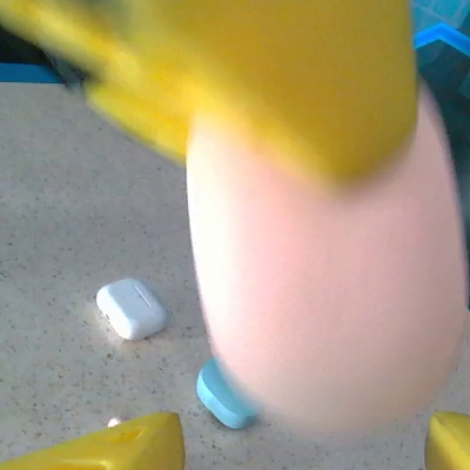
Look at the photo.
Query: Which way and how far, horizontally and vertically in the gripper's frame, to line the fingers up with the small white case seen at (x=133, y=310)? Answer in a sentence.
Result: The in-plane displacement from the gripper axis to the small white case seen at (x=133, y=310) amounts to 5.5 inches to the left and 5.1 inches down.
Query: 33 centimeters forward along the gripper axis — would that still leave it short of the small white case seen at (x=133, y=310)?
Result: no
